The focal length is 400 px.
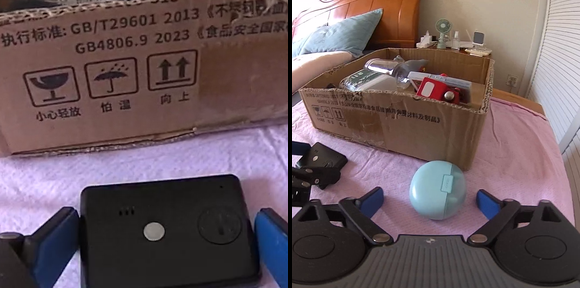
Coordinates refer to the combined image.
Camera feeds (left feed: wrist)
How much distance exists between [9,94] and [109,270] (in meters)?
0.08

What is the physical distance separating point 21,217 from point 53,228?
0.166ft

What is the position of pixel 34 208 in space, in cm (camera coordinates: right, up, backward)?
(-4.8, -2.8, -17.0)

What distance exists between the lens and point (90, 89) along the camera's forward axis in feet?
0.52

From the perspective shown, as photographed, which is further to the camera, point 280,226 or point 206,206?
point 206,206

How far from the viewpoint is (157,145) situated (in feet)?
0.62

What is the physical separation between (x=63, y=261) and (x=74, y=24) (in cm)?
8.0

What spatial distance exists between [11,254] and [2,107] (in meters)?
0.08

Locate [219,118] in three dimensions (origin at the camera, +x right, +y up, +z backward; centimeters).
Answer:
(3.5, 1.1, -18.5)

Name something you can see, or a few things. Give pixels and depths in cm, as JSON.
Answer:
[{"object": "cardboard box", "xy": [205, 60], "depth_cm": 15.6}]

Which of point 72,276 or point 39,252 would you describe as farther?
point 72,276

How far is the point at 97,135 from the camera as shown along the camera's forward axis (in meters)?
0.18

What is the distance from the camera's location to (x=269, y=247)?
12.8cm

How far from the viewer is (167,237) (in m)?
0.14

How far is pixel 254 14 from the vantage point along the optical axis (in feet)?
0.46

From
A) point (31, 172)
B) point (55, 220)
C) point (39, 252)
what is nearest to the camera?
point (39, 252)

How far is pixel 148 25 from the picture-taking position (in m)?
0.14

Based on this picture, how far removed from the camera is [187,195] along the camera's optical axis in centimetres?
15.4
